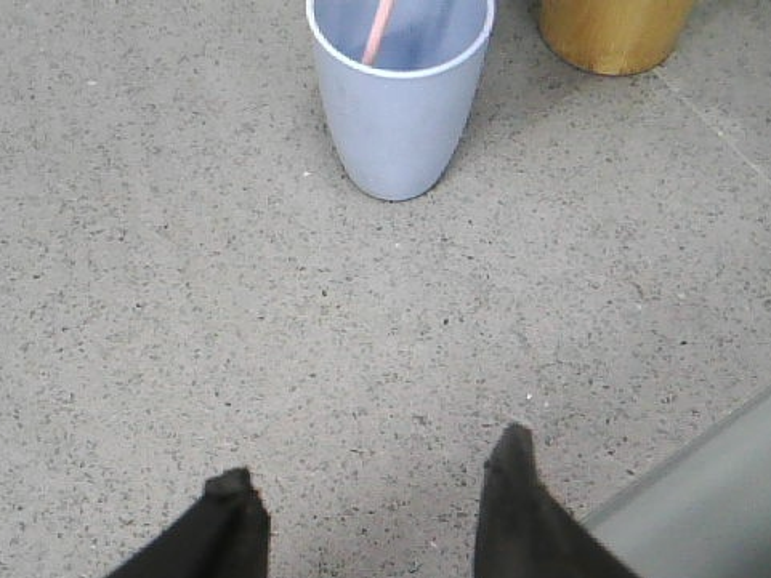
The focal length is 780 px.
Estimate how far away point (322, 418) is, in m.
0.365
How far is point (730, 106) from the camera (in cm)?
44.3
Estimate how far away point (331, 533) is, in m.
0.343
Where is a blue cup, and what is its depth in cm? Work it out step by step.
Location: (396, 112)
Opposite edges: (322, 100), (472, 100)
Apparent size = 472 − 322 = 150 px
Physical size ≈ 6.6 cm
Depth = focal length × physical size ÷ apparent size = 780 × 6.6 ÷ 150 = 34.3 cm
